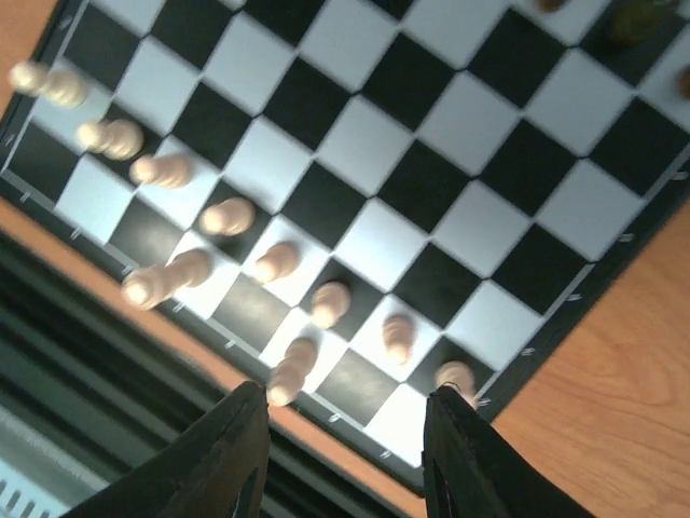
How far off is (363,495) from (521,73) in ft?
0.752

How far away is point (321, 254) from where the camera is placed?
0.643 ft

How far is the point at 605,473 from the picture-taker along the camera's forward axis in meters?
0.216

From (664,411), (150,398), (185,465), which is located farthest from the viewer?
(150,398)

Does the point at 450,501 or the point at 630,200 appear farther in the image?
the point at 630,200

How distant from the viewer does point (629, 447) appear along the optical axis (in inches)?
8.35

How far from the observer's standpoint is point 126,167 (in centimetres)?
20.0

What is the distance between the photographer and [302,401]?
0.211m

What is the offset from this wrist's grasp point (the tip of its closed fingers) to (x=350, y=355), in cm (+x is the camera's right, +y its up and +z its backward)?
(0.2, -1.3, -10.8)

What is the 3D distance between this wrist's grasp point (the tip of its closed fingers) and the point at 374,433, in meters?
0.127

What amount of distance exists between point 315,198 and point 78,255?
12.6 centimetres

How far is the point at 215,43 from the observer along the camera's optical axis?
18.6 cm

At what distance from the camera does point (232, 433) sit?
0.229 feet

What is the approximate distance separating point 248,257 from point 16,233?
0.463 ft

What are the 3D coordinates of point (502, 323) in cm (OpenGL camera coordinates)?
(7.2, -3.0, -19.3)

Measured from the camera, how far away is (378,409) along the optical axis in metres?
0.207

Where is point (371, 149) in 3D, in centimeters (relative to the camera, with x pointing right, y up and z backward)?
(1.1, 4.8, -18.6)

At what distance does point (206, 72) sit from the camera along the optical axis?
18.9 centimetres

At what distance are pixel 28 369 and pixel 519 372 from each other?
27.5 cm

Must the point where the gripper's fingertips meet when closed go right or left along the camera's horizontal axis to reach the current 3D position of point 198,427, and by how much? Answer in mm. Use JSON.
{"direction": "left", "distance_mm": 25}

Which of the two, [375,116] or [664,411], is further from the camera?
[664,411]

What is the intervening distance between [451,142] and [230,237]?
10.9 centimetres

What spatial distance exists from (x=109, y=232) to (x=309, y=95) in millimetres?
119

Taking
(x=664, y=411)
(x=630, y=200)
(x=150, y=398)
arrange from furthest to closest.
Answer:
(x=150, y=398) → (x=664, y=411) → (x=630, y=200)

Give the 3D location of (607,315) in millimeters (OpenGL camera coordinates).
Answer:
(127, -28, -202)

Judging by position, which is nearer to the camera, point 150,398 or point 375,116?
point 375,116

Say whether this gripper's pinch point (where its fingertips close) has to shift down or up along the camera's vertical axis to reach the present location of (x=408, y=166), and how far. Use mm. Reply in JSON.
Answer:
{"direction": "up", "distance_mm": 74}
